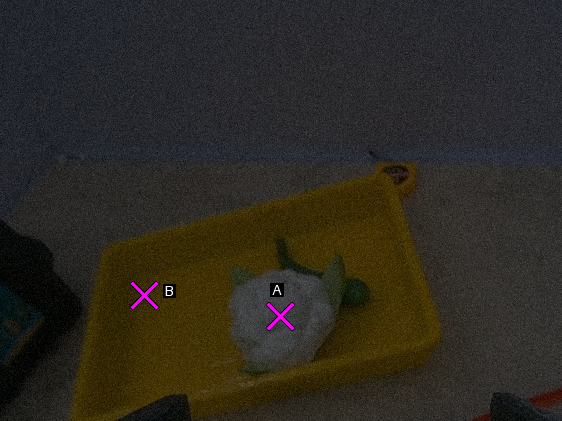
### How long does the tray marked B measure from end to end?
14.7 inches

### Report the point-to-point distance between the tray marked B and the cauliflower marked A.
9.9 inches

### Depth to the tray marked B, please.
25.8 inches

